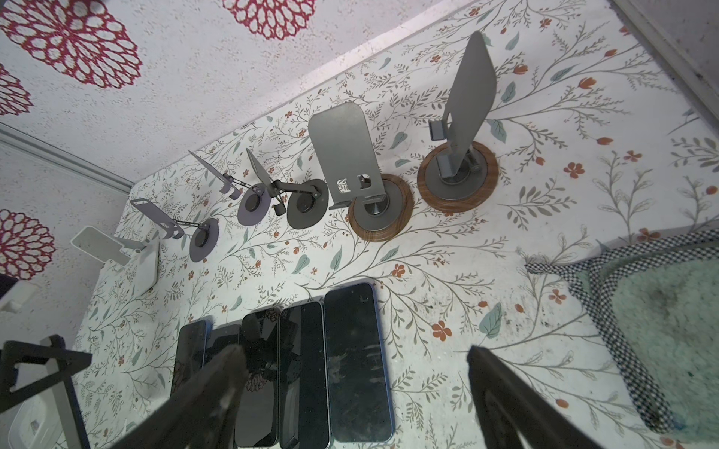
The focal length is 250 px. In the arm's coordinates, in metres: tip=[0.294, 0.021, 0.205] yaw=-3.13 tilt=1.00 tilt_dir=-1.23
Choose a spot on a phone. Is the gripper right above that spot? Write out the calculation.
Phone: at (360, 407)
Going straight down, the gripper lands at: (444, 357)
Error right in the image ~ -0.092 m
Error up in the image ~ -0.046 m
Image right, in the arm's axes = (cos(yaw), sin(yaw)) = (cos(-3.13), sin(-3.13)) = (-1.000, -0.012)
Image up, in the arm's axes = (-sin(yaw), cos(yaw)) = (0.012, -1.000)
Move = error right * image right + error up * image up = -0.092 * (-1.000, -0.012) + (-0.046) * (0.012, -1.000) = (0.091, 0.047) m
Goal = tip + move = (0.294, 0.021) + (0.091, 0.047) = (0.385, 0.068) m
Length of the move = sqrt(0.091**2 + 0.047**2) = 0.102 m
Lined up (within 0.02 m)? 0.102 >= 0.02, so no
